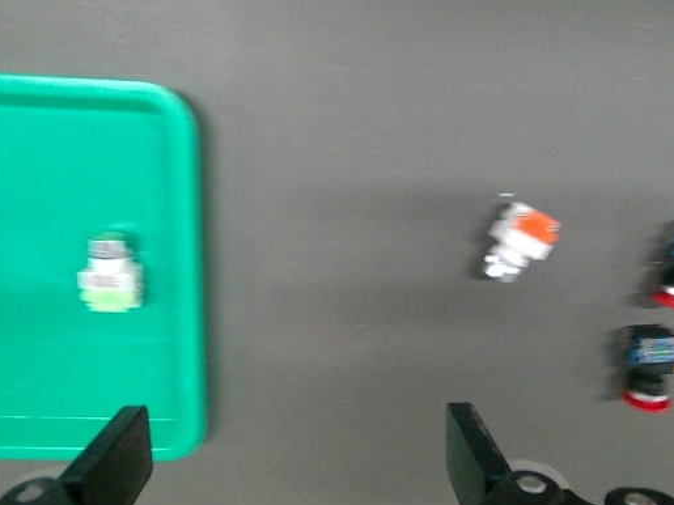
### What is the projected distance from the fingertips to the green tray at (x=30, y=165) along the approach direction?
251 mm

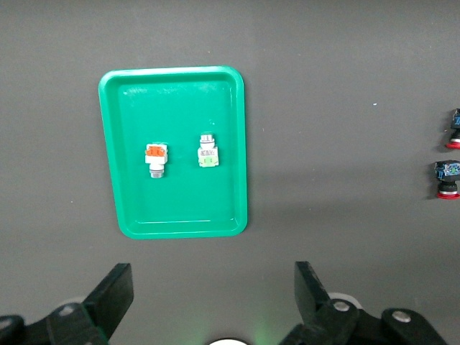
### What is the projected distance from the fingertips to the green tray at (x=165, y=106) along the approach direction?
388 mm

